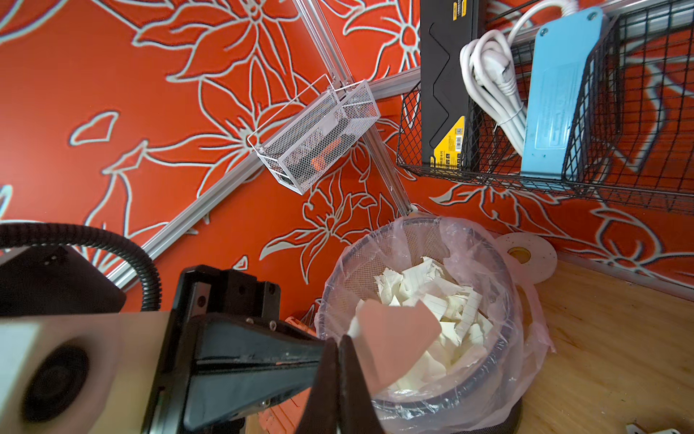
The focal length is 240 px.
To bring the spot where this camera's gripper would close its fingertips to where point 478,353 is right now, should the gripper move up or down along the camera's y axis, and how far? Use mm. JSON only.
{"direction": "down", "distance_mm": 71}

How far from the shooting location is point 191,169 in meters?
0.52

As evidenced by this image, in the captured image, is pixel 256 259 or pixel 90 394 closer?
pixel 90 394

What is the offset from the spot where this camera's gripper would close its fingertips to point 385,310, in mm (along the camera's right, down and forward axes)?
(20, -9, 15)

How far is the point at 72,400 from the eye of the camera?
7.6 centimetres

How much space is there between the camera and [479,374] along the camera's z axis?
0.665ft

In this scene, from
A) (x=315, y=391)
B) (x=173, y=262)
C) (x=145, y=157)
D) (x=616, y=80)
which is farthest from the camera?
(x=173, y=262)

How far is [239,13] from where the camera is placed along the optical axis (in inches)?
19.90

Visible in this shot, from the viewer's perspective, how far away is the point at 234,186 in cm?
54.7

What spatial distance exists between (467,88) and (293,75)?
43.4 cm

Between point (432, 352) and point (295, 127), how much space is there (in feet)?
1.65

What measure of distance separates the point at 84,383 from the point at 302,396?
1.697ft

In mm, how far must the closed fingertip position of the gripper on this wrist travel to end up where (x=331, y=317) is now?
256

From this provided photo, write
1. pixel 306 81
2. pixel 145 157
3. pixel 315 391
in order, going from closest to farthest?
pixel 315 391 → pixel 145 157 → pixel 306 81

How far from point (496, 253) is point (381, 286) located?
19.5 centimetres

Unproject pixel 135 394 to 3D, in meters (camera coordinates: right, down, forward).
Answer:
(-0.089, 0.075, 0.107)

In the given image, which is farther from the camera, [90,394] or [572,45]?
[572,45]

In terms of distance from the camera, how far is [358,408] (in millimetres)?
62

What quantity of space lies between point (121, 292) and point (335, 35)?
0.61m

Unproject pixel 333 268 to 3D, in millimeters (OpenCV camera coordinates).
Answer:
(-19, 165, 762)

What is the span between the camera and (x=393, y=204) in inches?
33.18

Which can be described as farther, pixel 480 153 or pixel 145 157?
pixel 145 157

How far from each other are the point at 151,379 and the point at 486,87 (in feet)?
1.20

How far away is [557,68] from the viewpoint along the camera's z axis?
9.71 inches

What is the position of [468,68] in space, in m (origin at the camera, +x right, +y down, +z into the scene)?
(0.143, -0.148, 0.269)

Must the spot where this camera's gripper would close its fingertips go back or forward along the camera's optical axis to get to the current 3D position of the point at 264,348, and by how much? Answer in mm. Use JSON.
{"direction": "forward", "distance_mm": 22}

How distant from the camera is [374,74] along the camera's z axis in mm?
560
